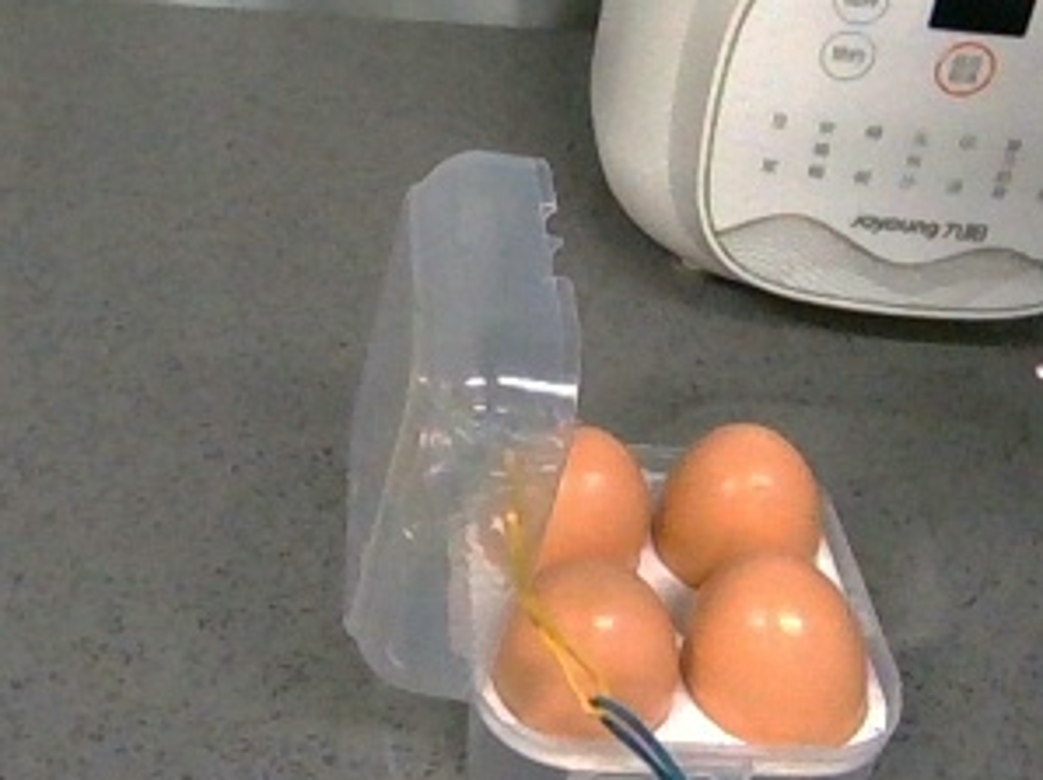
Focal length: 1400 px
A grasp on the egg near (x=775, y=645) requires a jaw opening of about 39 mm.
